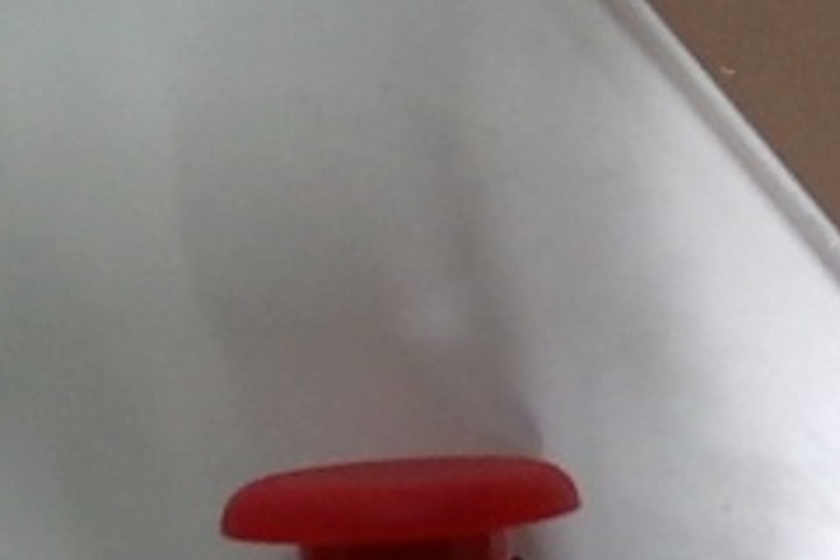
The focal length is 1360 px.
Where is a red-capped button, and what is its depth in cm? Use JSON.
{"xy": [383, 526], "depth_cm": 14.3}
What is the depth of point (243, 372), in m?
0.17
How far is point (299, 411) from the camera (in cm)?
16.6
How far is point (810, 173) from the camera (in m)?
0.30
